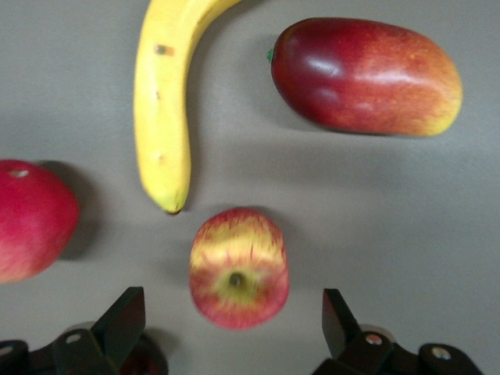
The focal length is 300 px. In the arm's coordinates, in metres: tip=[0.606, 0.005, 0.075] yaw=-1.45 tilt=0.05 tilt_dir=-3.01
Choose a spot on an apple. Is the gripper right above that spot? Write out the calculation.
Apple: at (237, 265)
Spot straight below the gripper: (235, 289)
Offset right in the picture ≈ 0.002 m
Offset up in the picture ≈ 0.017 m
Picture right, in the arm's axes = (cos(yaw), sin(yaw)) = (cos(-1.45), sin(-1.45)) = (0.121, -0.993)
Picture up, in the arm's axes = (-sin(yaw), cos(yaw)) = (0.993, 0.121)
Move = offset right * picture right + offset up * picture up = 0.002 * (0.121, -0.993) + 0.017 * (0.993, 0.121) = (0.017, 0.000) m
Goal = tip + move = (0.606, 0.005) + (0.017, 0.000) = (0.623, 0.005) m
Length of the move = sqrt(0.017^2 + 0.000^2) = 0.017 m
Lined up (within 0.02 m)? 0.017 < 0.02, so yes
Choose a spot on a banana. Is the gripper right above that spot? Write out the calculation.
Banana: at (162, 101)
Spot straight below the gripper: (235, 289)
Offset right in the picture ≈ -0.043 m
Offset up in the picture ≈ 0.114 m
Picture right, in the arm's axes = (cos(yaw), sin(yaw)) = (cos(-1.45), sin(-1.45)) = (0.121, -0.993)
Picture up, in the arm's axes = (-sin(yaw), cos(yaw)) = (0.993, 0.121)
Move = offset right * picture right + offset up * picture up = -0.043 * (0.121, -0.993) + 0.114 * (0.993, 0.121) = (0.108, 0.056) m
Goal = tip + move = (0.606, 0.005) + (0.108, 0.056) = (0.714, 0.061) m
Length of the move = sqrt(0.108^2 + 0.056^2) = 0.122 m
Lined up (within 0.02 m)? 0.122 >= 0.02, so no
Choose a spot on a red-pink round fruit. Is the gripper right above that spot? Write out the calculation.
Red-pink round fruit: at (31, 218)
Spot straight below the gripper: (235, 289)
Offset right in the picture ≈ -0.122 m
Offset up in the picture ≈ 0.045 m
Picture right, in the arm's axes = (cos(yaw), sin(yaw)) = (cos(-1.45), sin(-1.45)) = (0.121, -0.993)
Picture up, in the arm's axes = (-sin(yaw), cos(yaw)) = (0.993, 0.121)
Move = offset right * picture right + offset up * picture up = -0.122 * (0.121, -0.993) + 0.045 * (0.993, 0.121) = (0.030, 0.127) m
Goal = tip + move = (0.606, 0.005) + (0.030, 0.127) = (0.636, 0.132) m
Length of the move = sqrt(0.030^2 + 0.127^2) = 0.130 m
Lined up (within 0.02 m)? 0.130 >= 0.02, so no
